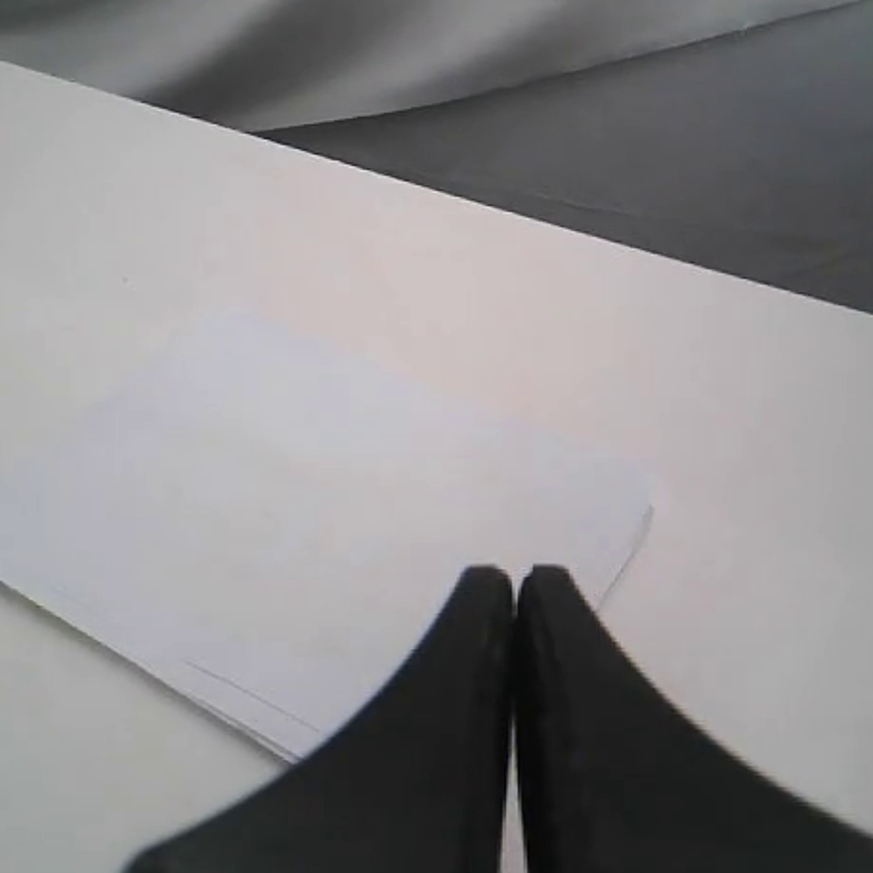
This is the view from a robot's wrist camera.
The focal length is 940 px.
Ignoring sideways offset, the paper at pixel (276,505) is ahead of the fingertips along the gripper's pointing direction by 13.6 inches.
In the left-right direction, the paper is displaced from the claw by 4.5 inches left.
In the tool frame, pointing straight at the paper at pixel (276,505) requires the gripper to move down.
